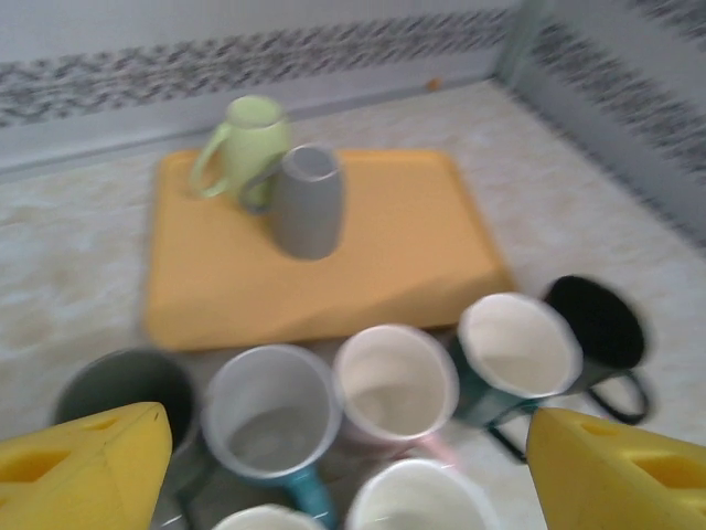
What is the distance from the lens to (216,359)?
388mm

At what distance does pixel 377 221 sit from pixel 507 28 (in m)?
0.507

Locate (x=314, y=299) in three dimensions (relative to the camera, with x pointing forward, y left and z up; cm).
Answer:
(43.9, 3.1, -3.1)

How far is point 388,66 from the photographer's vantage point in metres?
0.690

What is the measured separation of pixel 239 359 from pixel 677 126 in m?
0.690

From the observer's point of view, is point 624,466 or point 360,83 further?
point 360,83

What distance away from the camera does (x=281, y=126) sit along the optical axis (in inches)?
17.37

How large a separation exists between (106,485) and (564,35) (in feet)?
2.836

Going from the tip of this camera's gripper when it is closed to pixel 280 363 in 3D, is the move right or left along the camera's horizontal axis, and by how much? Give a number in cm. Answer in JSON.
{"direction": "left", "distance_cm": 4.6}

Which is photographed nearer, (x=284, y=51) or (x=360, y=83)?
(x=284, y=51)

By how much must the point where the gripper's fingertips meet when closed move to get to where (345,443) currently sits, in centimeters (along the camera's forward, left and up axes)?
(23.7, 0.1, -9.9)

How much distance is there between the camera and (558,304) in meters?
0.392

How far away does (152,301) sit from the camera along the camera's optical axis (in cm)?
40.9

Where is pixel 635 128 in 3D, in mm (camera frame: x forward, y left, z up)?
(663, -449, 216)

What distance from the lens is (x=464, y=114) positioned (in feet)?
2.282

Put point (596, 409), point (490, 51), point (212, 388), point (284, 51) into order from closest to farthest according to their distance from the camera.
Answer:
1. point (212, 388)
2. point (596, 409)
3. point (284, 51)
4. point (490, 51)

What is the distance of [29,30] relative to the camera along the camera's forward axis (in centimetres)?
42.4

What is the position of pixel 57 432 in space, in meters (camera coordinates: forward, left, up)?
(0.076, 0.051, -0.029)

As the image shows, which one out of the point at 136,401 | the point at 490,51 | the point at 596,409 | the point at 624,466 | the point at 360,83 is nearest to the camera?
the point at 624,466

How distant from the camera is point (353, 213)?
20.46 inches

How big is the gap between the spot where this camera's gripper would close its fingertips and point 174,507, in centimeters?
19.3

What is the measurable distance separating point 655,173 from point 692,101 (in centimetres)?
10.9

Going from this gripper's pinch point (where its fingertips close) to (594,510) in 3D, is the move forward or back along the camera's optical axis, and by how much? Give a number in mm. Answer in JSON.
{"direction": "back", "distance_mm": 23}

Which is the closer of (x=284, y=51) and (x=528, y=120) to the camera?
(x=284, y=51)

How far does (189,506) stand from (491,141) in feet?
1.982

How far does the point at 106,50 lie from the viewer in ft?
1.540

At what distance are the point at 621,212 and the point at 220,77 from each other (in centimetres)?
57.6
